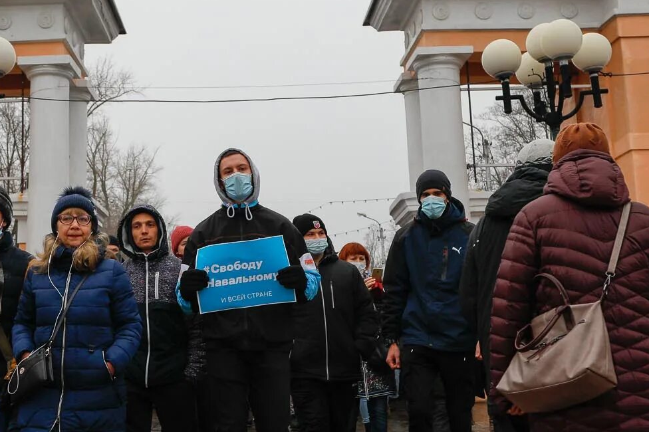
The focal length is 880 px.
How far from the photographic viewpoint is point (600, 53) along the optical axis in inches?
408

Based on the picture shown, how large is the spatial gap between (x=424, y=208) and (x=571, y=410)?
8.54 ft

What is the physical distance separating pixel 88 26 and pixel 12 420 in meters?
15.5

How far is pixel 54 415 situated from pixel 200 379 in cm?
146

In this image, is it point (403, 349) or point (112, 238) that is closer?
point (403, 349)

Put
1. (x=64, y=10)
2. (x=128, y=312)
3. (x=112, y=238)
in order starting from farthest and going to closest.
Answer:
(x=64, y=10)
(x=112, y=238)
(x=128, y=312)

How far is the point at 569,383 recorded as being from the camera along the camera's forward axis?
9.88 ft

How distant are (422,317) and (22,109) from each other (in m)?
24.2

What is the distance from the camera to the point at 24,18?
1657 cm

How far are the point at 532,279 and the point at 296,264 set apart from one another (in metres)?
1.76

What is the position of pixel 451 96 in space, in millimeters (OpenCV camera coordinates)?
(2401, -2283, 17120)

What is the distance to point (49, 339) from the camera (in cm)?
422

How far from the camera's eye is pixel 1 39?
9621 mm

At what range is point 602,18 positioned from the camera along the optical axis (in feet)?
57.9

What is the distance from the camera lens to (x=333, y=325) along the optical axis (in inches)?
258

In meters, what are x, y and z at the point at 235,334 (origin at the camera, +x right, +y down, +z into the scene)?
(-0.48, 0.63, 4.67)

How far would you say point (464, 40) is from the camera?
17.4 meters

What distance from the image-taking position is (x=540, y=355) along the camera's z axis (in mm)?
3109

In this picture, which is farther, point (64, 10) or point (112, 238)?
point (64, 10)

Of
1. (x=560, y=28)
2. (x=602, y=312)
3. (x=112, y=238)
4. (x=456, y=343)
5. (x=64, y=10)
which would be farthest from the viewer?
(x=64, y=10)

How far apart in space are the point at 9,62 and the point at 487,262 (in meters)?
7.29

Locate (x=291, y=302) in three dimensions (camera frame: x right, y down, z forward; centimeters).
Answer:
(-18, 47, 479)

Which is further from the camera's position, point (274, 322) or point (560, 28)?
point (560, 28)
